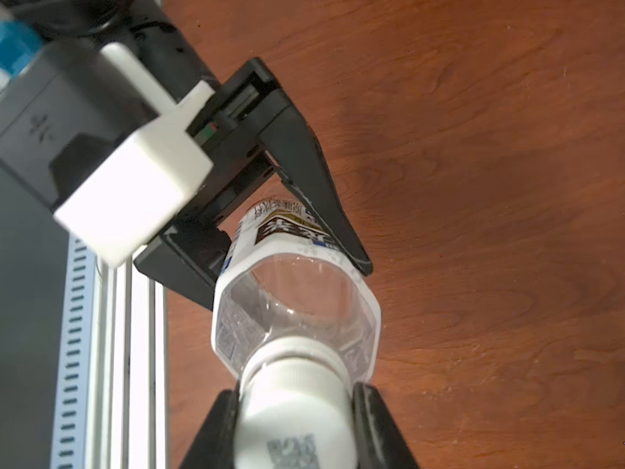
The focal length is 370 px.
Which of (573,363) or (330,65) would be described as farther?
(330,65)

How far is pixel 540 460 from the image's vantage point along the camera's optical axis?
0.985 ft

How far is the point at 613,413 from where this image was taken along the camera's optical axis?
0.297 metres

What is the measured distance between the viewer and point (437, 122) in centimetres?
37.9

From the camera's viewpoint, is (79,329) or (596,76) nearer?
(596,76)

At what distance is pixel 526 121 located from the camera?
1.177ft

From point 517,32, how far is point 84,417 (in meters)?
0.583

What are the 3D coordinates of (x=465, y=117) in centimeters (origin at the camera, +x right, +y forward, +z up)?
(15.4, 37.3, 11.1)

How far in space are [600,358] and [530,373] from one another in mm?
51

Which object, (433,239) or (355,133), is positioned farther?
(355,133)

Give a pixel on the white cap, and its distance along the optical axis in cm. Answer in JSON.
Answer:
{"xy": [296, 443], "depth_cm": 8.5}

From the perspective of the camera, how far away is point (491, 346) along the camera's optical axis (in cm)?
32.3

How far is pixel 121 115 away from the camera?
0.079 metres

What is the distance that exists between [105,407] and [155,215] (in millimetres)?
387

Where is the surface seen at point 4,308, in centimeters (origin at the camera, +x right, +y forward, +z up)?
(-37.5, 44.5, -8.2)

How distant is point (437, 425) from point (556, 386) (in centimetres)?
9.6

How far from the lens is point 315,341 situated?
0.325 feet

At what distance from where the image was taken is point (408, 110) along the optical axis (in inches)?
15.29
